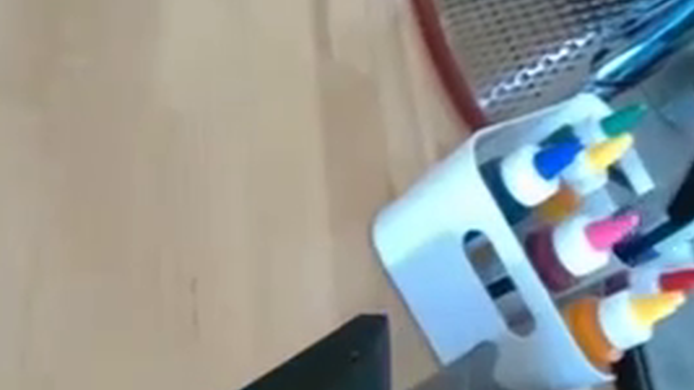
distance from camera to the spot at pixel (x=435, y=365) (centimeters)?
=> About 43.8 centimeters.
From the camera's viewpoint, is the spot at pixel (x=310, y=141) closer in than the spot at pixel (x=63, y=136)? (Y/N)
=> N.
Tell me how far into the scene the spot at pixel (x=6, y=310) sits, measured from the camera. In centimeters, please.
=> About 30.8 centimeters.
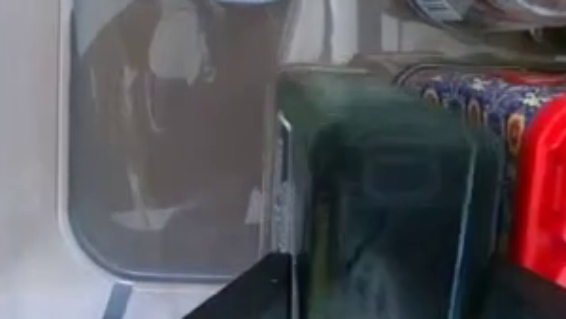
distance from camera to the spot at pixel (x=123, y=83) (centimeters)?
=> About 17.2 centimeters.
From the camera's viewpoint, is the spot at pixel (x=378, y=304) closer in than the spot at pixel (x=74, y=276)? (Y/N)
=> Y.
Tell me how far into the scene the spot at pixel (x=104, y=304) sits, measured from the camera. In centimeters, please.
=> About 18.4 centimeters.
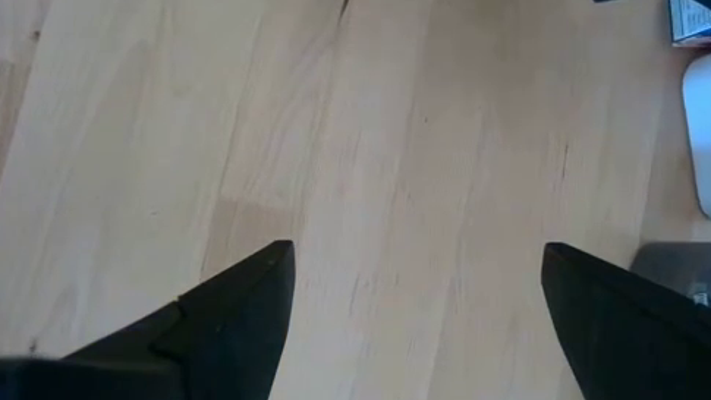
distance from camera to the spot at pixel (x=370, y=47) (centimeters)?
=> About 27.0 centimeters.
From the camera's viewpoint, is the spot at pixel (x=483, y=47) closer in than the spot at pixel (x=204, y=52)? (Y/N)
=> N.
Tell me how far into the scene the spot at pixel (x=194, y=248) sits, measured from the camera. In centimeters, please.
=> About 24.8 centimeters.
